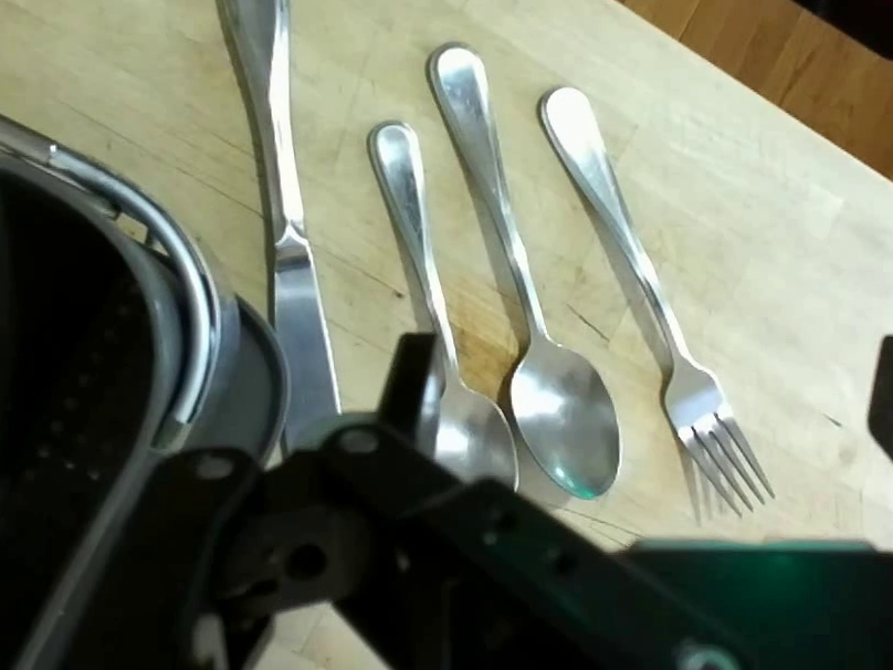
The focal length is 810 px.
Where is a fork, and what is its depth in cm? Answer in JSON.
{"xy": [712, 439], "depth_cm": 35.3}
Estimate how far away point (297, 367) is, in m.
0.32
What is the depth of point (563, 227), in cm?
34.7
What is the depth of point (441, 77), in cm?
33.8
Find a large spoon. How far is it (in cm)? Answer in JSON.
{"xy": [560, 400], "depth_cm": 33.1}
